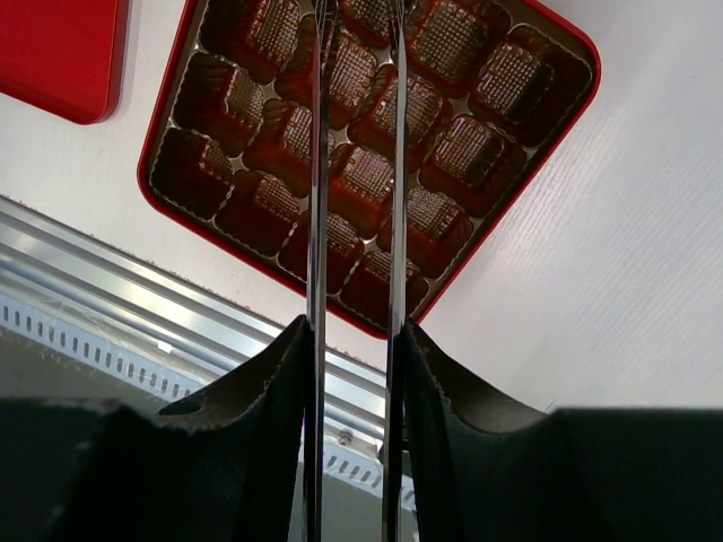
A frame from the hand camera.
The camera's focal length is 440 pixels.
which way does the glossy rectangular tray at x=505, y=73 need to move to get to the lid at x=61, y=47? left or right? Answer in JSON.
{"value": "left"}
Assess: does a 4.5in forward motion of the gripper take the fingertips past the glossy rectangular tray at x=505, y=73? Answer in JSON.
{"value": false}
